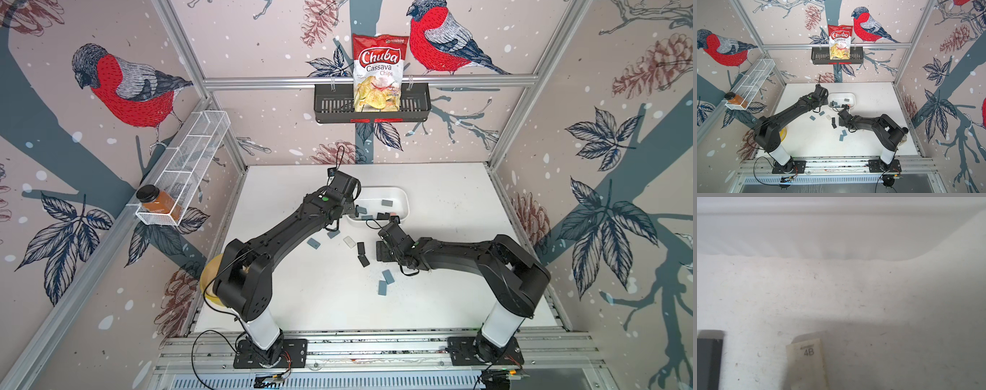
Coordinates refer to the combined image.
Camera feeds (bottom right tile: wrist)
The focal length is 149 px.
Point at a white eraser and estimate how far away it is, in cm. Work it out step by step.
Location: (809, 376)
Edges: (790, 381), (826, 374)
Apparent size = sqrt((826 - 790)^2 + (381 - 374)^2) = 37 px
Physical size: about 2.5 cm
Distance from the camera = focal length * physical size / apparent size = 149 * 2.5 / 37 = 10.1 cm
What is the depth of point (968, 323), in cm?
10.4
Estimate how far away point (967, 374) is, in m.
0.100
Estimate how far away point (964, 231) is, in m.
0.112
